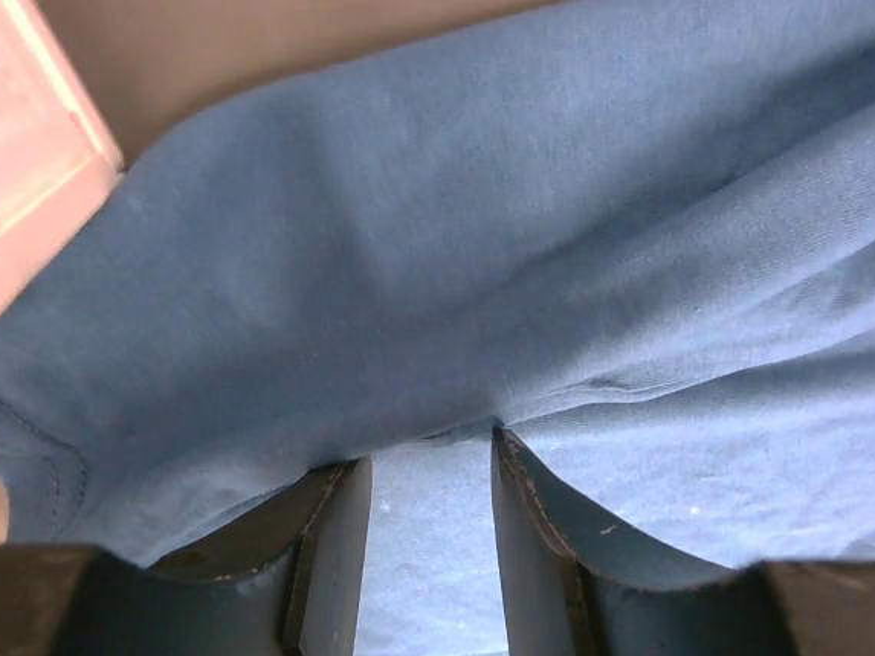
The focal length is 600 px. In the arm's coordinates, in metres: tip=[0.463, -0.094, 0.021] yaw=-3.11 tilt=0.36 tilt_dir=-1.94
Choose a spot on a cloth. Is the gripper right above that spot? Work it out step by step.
Cloth: pixel (602, 228)
Going straight down, the gripper lands at: (428, 443)
Gap right in the image: about 0.034 m
Gap up in the image: about 0.056 m
Image right, in the arm's axes = (cos(yaw), sin(yaw)) = (cos(-3.11), sin(-3.11)) = (-1.000, -0.032)
Image up, in the arm's axes = (-sin(yaw), cos(yaw)) = (0.032, -1.000)
Move = gap right * image right + gap up * image up = 0.034 * (-1.000, -0.032) + 0.056 * (0.032, -1.000) = (-0.032, -0.057) m
Goal = tip + move = (0.463, -0.094) + (-0.032, -0.057) = (0.431, -0.151) m
Distance to move = sqrt((-0.032)^2 + (-0.057)^2) = 0.065 m
Lined up (within 0.02 m)? 0.065 >= 0.02, so no
